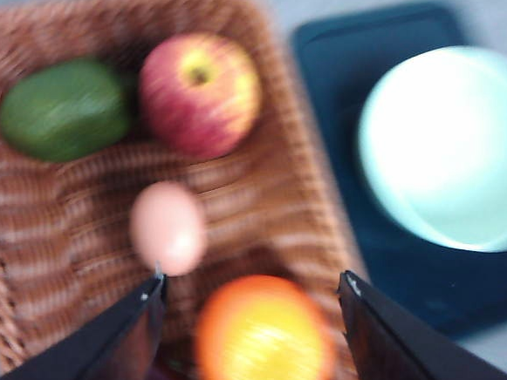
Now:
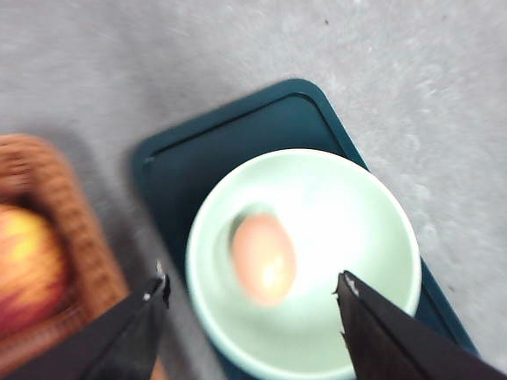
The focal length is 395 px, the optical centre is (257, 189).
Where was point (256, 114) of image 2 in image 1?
[409, 23]
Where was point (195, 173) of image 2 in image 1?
[347, 64]
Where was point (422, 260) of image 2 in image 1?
out of view
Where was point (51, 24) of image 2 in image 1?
out of view
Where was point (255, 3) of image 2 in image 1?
out of view
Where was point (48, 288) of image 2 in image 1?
[248, 122]
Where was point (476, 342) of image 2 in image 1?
out of view
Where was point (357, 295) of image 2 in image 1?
on the gripper
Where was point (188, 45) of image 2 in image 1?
out of view
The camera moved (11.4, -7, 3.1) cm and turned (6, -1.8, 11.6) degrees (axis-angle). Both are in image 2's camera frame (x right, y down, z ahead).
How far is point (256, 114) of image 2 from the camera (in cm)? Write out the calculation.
In image 1: (409, 23)
Lens distortion: small
With the camera's turn undone = (409, 23) rotated by (-6, 1.8, -11.6) degrees = (385, 41)
Disparity in x = 385 - 256 = 129 px
Pixels from centre = 385 - 257 = 128 px
Depth = (focal length * move right - pixels from centre * move ahead) / disparity = (395 * 11.4 - 128 * 3.1) / 129 = (4503 - 396.8) / 129 = 4106.2 / 129 = 31.8 cm
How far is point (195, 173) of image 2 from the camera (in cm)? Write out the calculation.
In image 1: (347, 64)
Lens distortion: small
With the camera's turn undone = (347, 64) rotated by (-6, 1.8, -11.6) degrees = (335, 91)
Disparity in x = 335 - 195 = 140 px
Pixels from centre = 335 - 257 = 78 px
Depth = (focal length * move right - pixels from centre * move ahead) / disparity = (395 * 11.4 - 78 * 3.1) / 140 = (4503 - 241.8) / 140 = 4261.2 / 140 = 30.4 cm
